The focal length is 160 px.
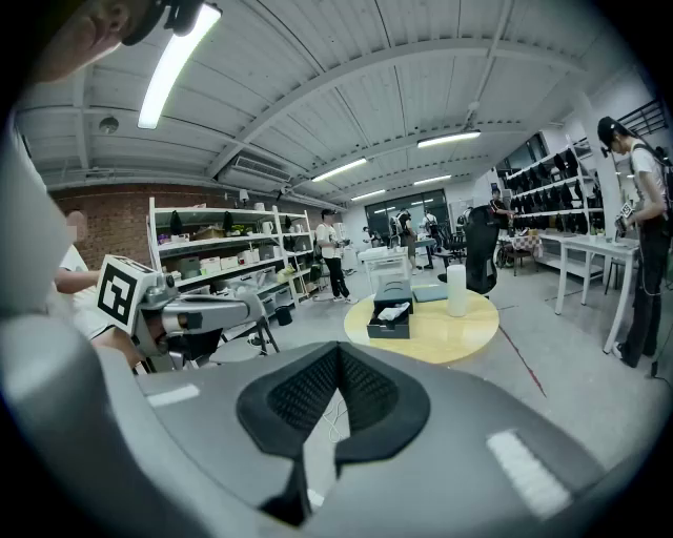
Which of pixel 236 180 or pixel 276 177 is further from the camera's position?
pixel 276 177

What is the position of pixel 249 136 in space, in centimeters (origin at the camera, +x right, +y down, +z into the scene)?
(-121.3, -175.7, 162.4)

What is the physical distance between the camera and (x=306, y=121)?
1844mm

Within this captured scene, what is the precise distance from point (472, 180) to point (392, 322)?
258.58 inches

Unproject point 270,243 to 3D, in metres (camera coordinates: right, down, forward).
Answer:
(-1.385, -0.451, 3.045)

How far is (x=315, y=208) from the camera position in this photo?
5.089 meters

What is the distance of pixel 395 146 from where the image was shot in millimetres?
2625

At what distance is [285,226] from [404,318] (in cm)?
306.8

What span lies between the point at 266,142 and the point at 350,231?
12.343 ft

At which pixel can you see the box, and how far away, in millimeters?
[391,319], 527 millimeters

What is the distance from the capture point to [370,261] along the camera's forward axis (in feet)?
6.741

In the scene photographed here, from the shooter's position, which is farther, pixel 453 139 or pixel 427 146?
pixel 427 146

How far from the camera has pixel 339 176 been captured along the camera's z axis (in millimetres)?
4155

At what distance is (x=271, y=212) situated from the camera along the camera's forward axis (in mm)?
2786

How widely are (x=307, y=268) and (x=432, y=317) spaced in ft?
10.603

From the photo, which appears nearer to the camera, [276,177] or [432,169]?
[276,177]

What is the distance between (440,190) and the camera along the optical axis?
14.952 feet

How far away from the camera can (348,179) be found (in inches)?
176.09
